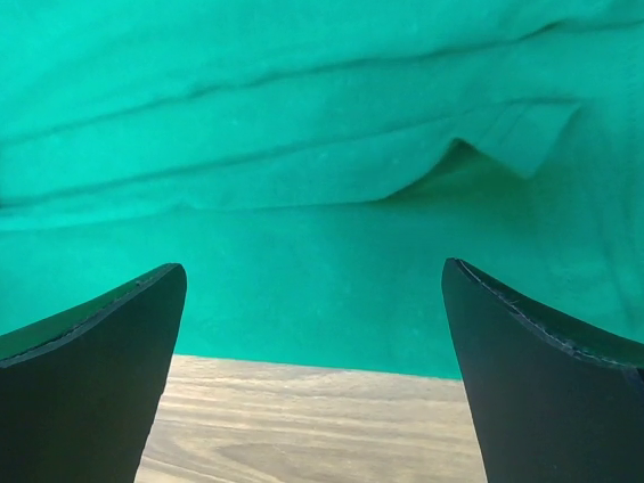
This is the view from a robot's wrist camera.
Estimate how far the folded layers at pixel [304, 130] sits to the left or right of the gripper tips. Approximately 0.5 cm to the left.
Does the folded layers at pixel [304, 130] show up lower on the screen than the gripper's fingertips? No.
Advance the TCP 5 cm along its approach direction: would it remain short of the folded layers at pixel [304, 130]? yes
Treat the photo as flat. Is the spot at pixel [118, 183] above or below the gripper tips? The spot at pixel [118, 183] appears above the gripper tips in the photo.
